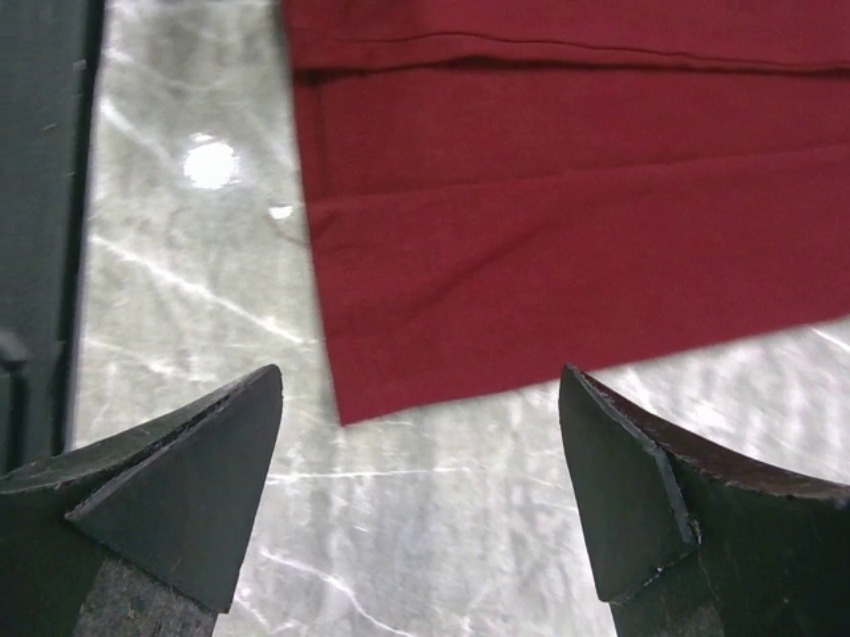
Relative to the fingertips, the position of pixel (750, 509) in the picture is lower.
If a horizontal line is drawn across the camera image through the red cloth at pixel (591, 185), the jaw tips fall below it.
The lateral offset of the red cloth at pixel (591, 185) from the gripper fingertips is 0.078 m right.
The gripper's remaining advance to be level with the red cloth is 0.124 m.
